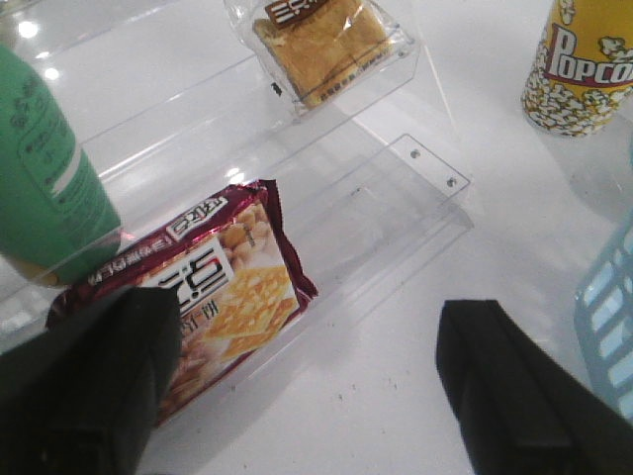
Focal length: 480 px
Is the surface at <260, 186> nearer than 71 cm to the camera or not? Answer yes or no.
yes
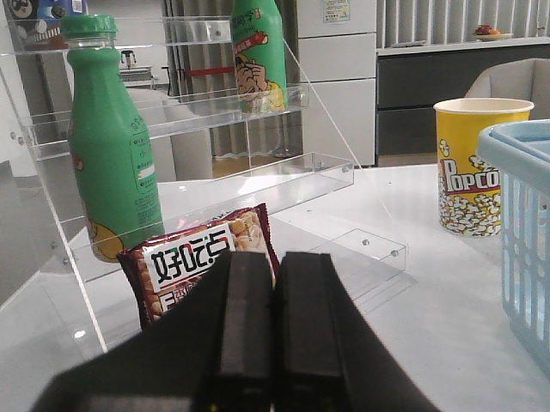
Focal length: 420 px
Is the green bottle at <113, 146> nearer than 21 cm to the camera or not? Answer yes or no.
no
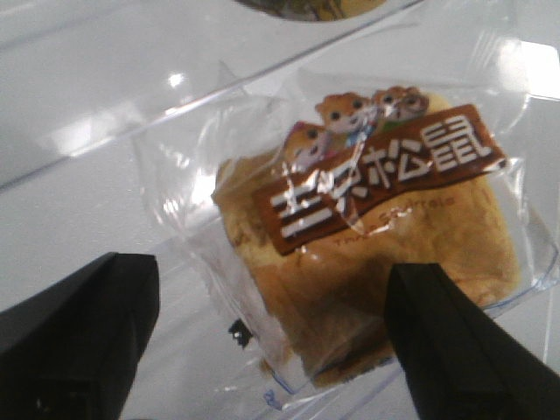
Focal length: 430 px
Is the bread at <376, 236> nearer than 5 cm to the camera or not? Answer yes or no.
no
